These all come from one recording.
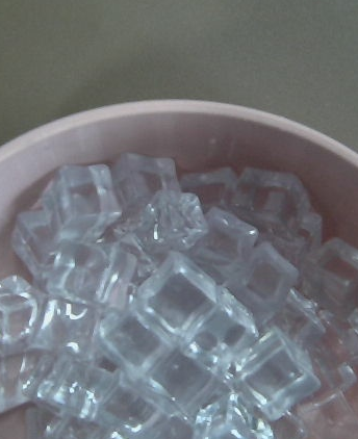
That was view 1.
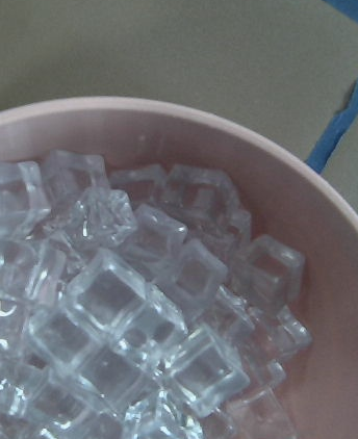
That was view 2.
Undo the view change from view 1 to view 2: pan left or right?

left

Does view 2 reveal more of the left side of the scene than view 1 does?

no

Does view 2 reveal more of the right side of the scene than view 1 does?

yes

